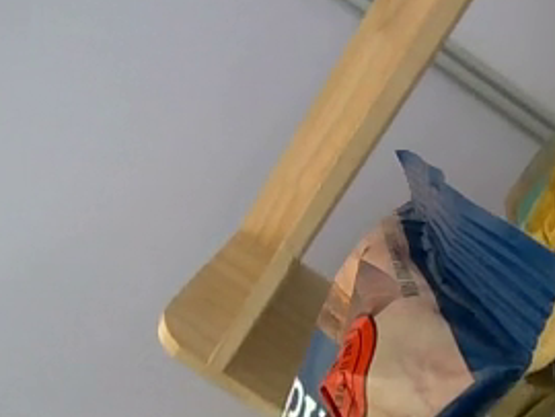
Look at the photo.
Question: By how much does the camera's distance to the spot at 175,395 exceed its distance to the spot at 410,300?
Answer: roughly 72.3 cm

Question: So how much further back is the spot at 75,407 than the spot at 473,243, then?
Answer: roughly 70.3 cm

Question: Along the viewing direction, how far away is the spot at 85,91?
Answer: roughly 92.6 cm

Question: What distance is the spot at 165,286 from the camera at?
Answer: roughly 87.2 cm

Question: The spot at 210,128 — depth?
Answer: roughly 92.6 cm

